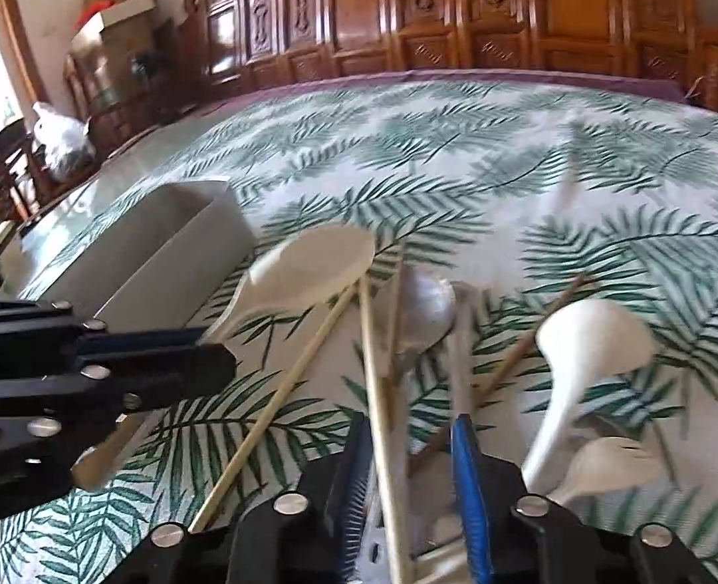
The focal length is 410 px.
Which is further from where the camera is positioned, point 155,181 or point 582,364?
point 155,181

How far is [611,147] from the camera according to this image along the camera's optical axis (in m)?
0.308

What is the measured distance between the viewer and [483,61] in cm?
102.5

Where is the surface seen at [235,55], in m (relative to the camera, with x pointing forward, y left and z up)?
(1.497, 0.555, 1.015)

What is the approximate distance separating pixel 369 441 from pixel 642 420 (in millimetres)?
117

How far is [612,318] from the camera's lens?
14.8cm

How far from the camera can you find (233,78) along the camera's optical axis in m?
1.560

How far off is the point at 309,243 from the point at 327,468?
84 millimetres

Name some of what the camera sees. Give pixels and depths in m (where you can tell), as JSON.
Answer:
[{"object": "metal spoon", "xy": [424, 310], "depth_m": 0.198}, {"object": "pale chopstick", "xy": [380, 443]}]

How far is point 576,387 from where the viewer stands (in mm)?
136

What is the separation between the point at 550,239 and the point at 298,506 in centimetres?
21.7

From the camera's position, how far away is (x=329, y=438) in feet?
0.559

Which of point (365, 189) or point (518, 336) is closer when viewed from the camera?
point (518, 336)

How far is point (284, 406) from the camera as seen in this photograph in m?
0.189

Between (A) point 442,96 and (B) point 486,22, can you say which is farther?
(B) point 486,22

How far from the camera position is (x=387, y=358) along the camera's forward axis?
0.589 feet

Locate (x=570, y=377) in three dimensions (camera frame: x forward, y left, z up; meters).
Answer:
(0.139, -0.081, -0.032)

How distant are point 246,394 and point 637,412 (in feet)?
0.609
